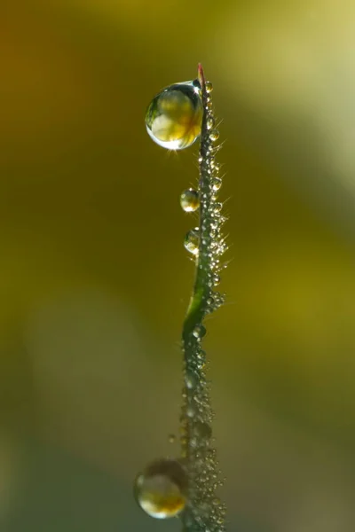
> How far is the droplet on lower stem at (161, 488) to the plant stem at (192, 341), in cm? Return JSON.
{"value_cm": 0.4}
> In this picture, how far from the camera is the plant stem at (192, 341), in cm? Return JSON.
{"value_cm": 2.9}
